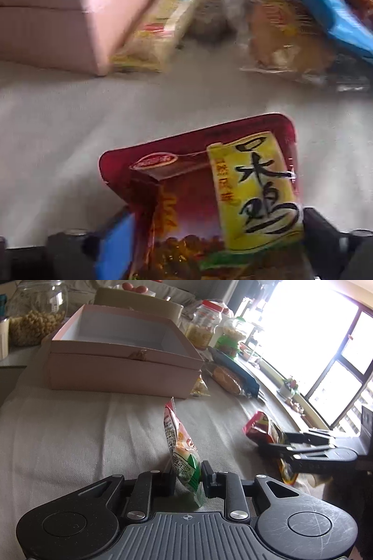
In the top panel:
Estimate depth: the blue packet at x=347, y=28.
The depth is 21.6 cm.
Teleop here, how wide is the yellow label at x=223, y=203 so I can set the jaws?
roughly 2.8 cm
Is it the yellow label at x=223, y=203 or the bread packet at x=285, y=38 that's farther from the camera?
That's the bread packet.
